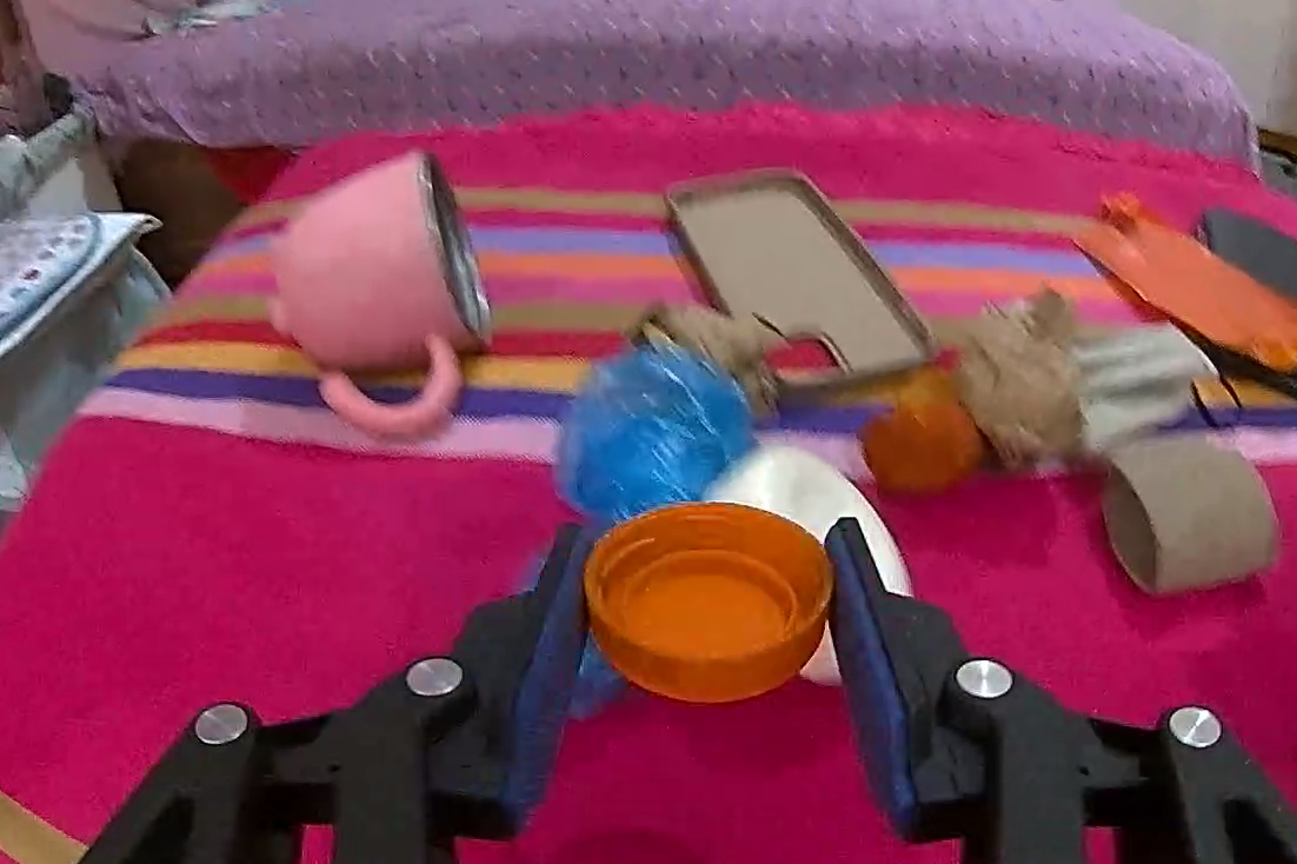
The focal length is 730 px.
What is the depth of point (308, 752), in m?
0.066
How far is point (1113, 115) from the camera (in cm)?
88.7
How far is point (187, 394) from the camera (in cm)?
24.7
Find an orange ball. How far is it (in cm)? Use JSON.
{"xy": [925, 440], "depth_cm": 20.7}
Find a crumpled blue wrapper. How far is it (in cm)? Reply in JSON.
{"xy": [643, 429], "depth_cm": 17.7}
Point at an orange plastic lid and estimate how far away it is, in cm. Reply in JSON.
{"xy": [707, 602], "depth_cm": 11.2}
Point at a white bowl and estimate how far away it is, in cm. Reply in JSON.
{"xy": [802, 493], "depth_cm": 17.1}
